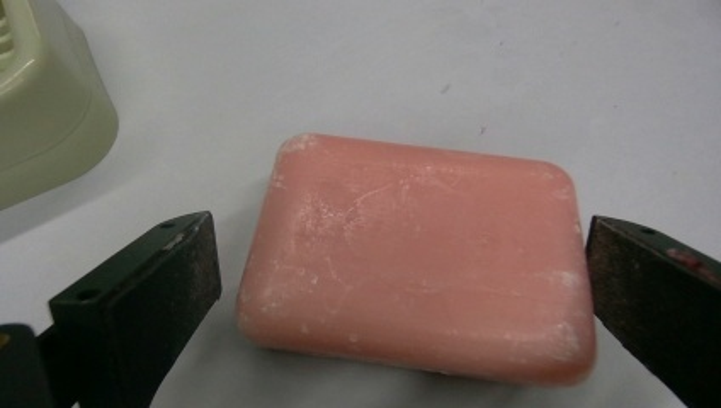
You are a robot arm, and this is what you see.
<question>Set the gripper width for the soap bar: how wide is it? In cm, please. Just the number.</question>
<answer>6.9</answer>
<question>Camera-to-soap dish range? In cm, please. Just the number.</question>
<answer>10.1</answer>
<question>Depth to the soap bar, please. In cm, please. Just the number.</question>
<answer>7.8</answer>
